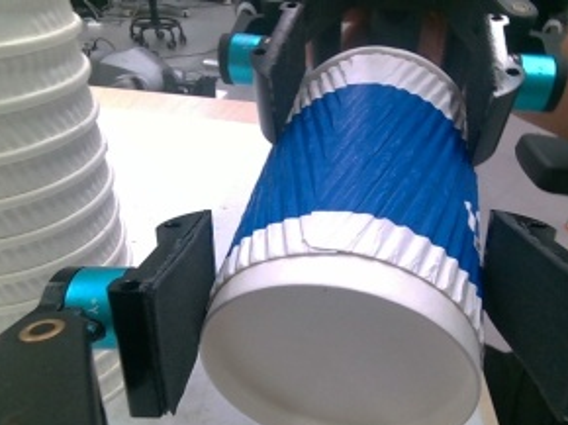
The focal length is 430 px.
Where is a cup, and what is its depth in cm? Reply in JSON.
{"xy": [341, 335], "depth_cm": 7.9}
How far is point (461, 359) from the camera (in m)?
0.076
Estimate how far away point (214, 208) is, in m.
0.348
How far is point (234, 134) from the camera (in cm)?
46.6
